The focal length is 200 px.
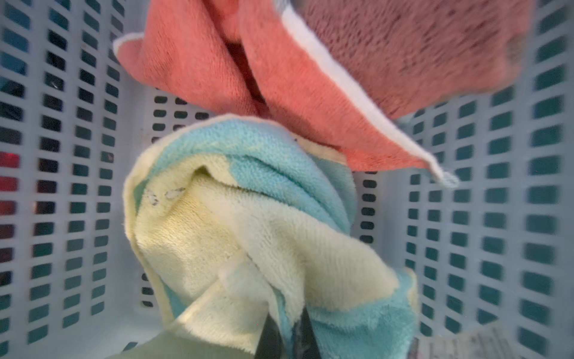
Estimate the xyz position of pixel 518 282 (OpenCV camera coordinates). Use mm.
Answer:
(88, 32, 75)

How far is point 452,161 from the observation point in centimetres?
10.0

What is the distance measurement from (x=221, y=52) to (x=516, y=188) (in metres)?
0.137

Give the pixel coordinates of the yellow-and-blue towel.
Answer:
(248, 217)

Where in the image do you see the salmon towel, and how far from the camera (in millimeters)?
(279,78), 86 millimeters

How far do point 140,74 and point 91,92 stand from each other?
0.036 meters

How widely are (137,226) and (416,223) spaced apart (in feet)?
0.495

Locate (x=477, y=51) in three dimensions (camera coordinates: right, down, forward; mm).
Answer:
(67, -45, 69)

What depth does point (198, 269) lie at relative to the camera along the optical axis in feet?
0.319

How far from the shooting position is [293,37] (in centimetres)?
7.1

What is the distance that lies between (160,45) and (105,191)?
99mm

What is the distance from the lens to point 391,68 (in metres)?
0.079

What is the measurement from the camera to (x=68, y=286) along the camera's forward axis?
123 mm

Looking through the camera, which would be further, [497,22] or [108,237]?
[108,237]

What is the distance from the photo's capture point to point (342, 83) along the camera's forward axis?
0.248ft

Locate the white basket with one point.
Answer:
(78,156)

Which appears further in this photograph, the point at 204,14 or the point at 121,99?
the point at 121,99

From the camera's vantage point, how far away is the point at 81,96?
0.404 feet

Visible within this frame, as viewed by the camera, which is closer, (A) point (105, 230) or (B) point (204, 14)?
(B) point (204, 14)

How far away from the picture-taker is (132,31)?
14.3cm
